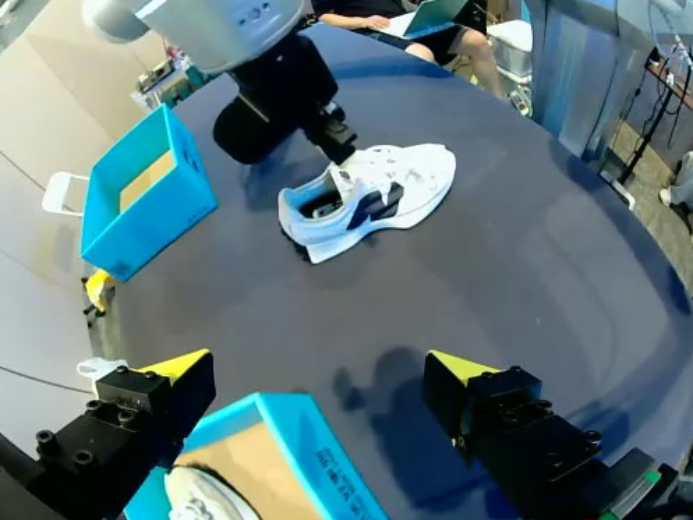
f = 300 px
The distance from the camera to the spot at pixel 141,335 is 0.474 m.
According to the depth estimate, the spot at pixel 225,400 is 0.392 m from the camera.
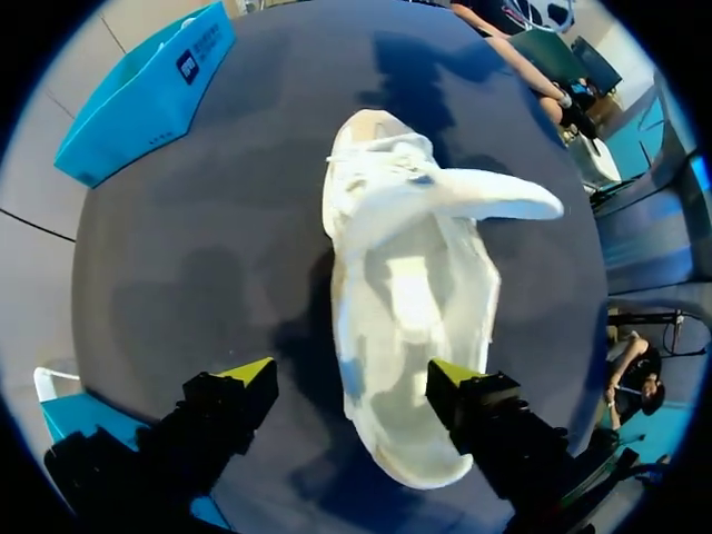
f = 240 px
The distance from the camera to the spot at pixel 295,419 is 0.188 m.
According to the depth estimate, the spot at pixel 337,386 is 0.195 m from the camera.
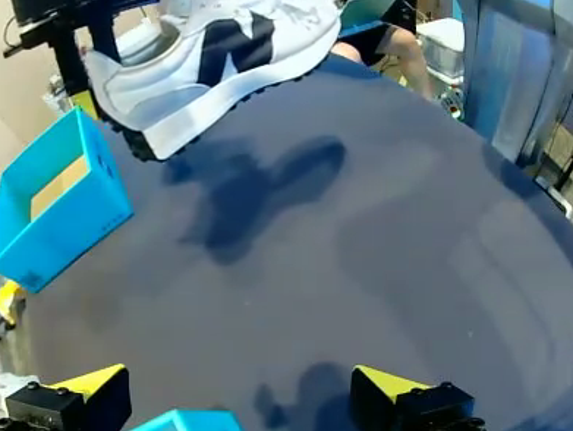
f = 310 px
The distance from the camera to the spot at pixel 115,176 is 0.582 m.
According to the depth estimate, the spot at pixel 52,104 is 1.382 m from the camera.
